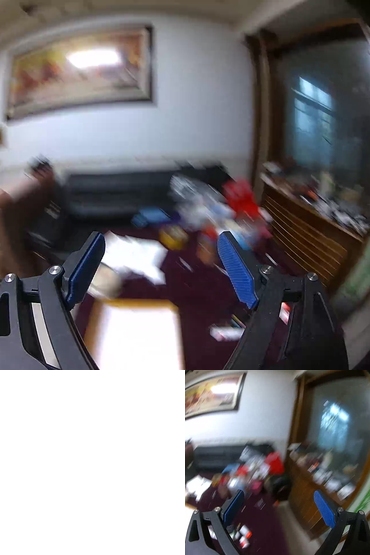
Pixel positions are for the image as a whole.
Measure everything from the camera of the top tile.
The image puts the black sofa at (118, 194) at a depth of 159 cm.
The distance from the camera to the large framed painting at (81, 71) minus the distance to the dark maroon cloth at (198, 287) comes out to 76 cm.
Weighing pixel (271, 105) against pixel (241, 64) for camera distance, the nearer is pixel (271, 105).
The z-distance from the camera to pixel (267, 138) is 166 cm.
